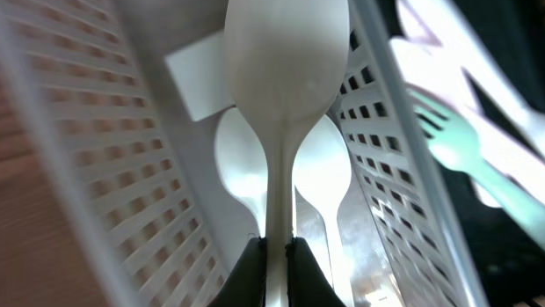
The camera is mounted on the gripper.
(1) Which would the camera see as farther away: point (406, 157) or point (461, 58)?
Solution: point (461, 58)
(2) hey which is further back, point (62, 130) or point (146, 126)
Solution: point (146, 126)
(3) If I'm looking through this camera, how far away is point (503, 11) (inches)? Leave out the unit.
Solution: 6.3
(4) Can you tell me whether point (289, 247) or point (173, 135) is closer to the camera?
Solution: point (289, 247)
